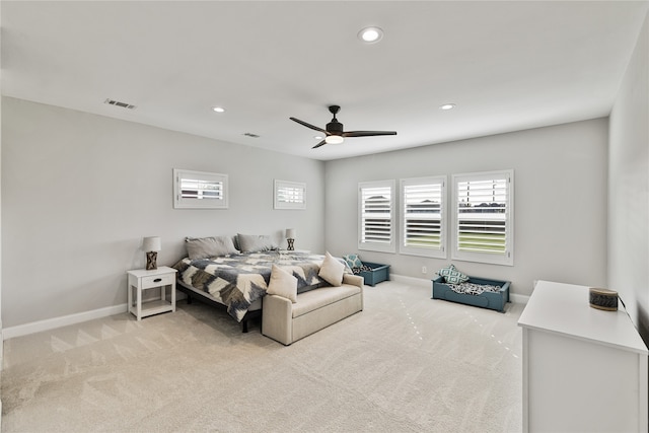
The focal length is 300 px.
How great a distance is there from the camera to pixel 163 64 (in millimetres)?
2607

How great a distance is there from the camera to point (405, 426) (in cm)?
201

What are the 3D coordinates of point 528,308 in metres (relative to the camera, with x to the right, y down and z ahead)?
(1.28, 0.58, 1.84)

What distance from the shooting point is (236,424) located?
6.66 ft

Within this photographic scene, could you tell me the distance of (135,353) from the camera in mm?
3023

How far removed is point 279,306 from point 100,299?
2.66 meters

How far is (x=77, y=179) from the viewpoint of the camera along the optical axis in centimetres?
384

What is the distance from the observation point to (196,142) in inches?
197

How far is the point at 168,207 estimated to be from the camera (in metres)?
4.67

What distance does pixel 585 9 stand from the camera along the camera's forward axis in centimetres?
186

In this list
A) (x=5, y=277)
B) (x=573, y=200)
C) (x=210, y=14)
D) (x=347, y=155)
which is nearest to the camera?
(x=210, y=14)

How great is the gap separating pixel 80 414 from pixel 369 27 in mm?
3429

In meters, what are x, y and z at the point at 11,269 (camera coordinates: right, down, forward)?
(-3.60, 0.61, 3.41)

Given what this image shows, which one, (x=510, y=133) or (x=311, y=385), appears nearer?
(x=311, y=385)

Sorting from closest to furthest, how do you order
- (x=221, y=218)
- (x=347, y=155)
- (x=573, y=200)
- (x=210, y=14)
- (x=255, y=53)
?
(x=210, y=14)
(x=255, y=53)
(x=573, y=200)
(x=221, y=218)
(x=347, y=155)

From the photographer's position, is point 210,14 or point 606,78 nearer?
point 210,14

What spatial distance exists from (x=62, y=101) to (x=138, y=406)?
3.53 meters

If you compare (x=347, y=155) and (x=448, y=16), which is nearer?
(x=448, y=16)

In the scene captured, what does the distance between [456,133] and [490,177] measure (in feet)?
3.04

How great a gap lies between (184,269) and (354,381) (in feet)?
10.1

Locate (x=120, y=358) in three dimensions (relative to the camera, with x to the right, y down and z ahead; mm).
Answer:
(-2017, 1401, 2918)

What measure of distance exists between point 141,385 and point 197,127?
138 inches

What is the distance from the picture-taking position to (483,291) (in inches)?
177
